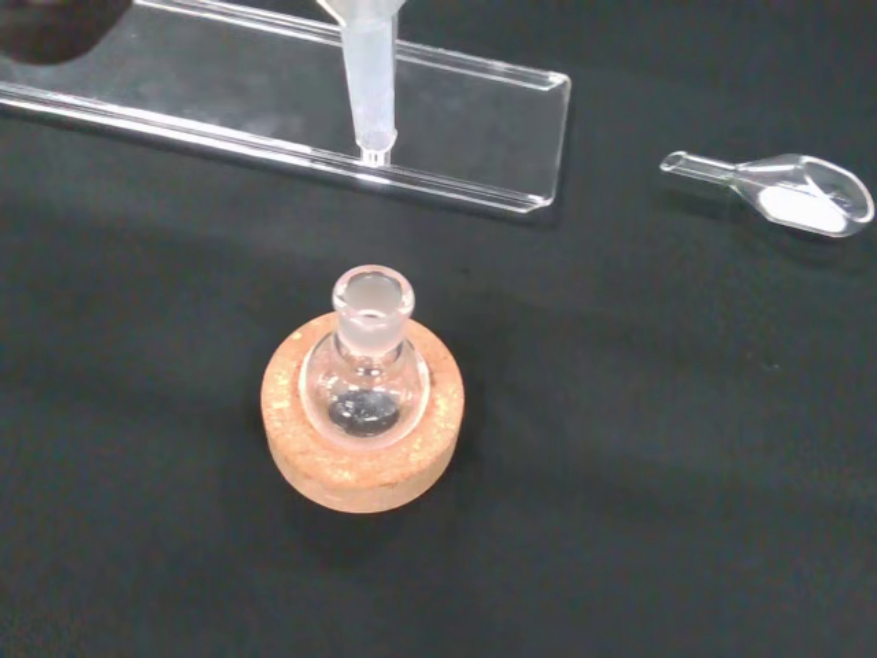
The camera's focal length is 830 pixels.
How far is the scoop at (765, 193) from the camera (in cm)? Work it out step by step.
Physical size ≈ 2.9 cm
Opposite edges: (760, 214), (775, 157)
Apparent size = sqrt((775 - 760)^2 + (214 - 157)^2) = 59 px
Depth = focal length * physical size / apparent size = 830 * 2.9 / 59 = 40.8 cm
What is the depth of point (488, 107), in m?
0.443
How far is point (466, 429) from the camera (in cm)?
34.6
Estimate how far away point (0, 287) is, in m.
0.355
